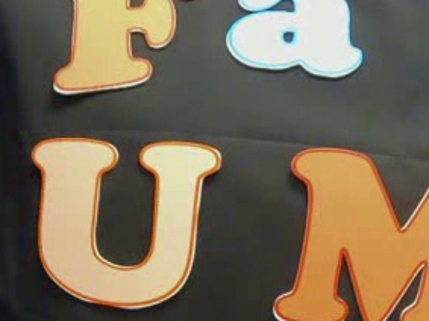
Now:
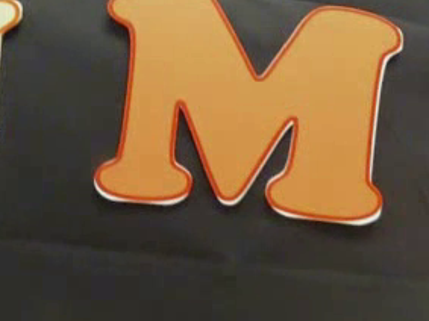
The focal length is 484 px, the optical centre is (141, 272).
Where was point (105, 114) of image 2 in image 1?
[283, 254]
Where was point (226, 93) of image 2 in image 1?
[377, 242]
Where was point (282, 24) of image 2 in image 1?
[419, 184]
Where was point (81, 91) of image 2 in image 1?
[267, 233]
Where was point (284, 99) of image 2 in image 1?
[418, 246]
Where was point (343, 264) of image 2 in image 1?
out of view
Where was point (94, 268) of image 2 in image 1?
out of view
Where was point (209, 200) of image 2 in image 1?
out of view
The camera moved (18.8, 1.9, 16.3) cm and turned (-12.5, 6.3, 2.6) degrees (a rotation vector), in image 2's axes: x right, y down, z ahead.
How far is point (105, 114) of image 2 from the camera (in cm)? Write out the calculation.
Same point in image 1: (283, 254)
Lens distortion: too large to triangulate
Depth ≈ 57.6 cm
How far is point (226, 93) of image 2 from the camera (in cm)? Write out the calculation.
Same point in image 1: (377, 242)
Lens distortion: too large to triangulate
Depth ≈ 54.3 cm
